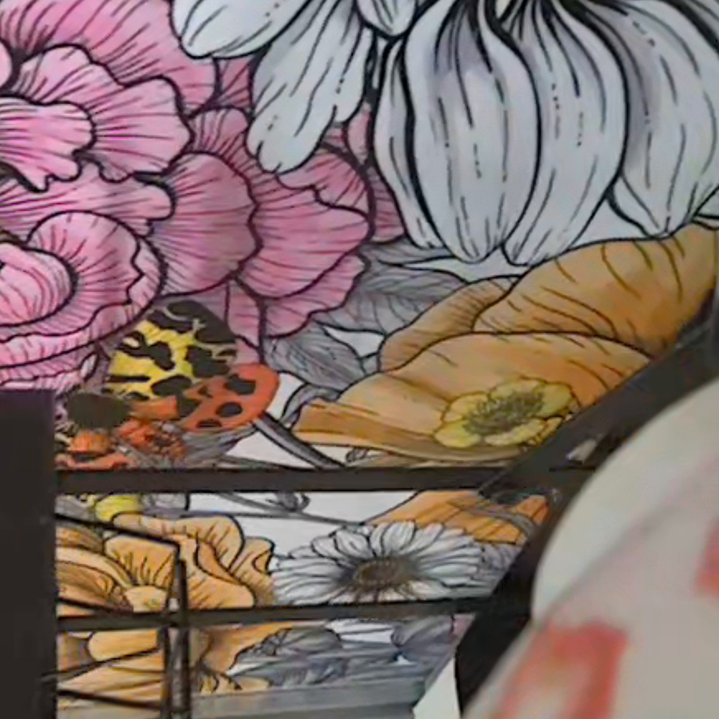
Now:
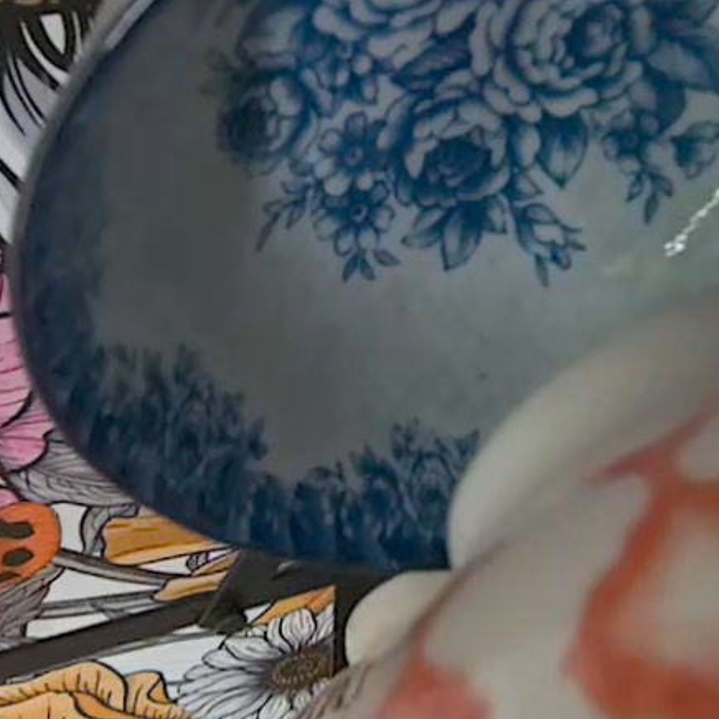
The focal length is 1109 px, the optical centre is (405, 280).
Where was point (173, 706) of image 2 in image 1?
[266, 577]
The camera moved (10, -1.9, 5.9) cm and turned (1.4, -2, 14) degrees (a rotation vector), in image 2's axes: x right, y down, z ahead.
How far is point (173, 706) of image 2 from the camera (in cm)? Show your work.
Same point in image 1: (266, 577)
Lens distortion: small, but non-square pixels can throw off triangulation
Depth by eye ≈ 54.1 cm
